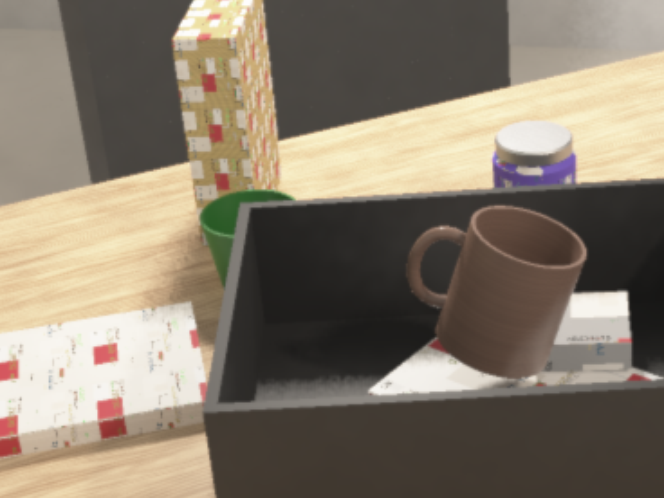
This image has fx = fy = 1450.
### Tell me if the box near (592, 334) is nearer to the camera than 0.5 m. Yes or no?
No

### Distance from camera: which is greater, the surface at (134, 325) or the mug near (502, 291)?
My answer is the surface at (134, 325).

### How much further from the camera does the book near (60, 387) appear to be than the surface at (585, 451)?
0.21 m more distance.

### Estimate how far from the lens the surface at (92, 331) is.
The surface at (92, 331) sits about 1.27 m away.

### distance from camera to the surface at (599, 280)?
Its depth is about 1.26 m.

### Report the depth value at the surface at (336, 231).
About 1.24 m.

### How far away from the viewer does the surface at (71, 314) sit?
I'd estimate 1.34 m.

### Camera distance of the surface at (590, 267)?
Estimated at 1.25 m.

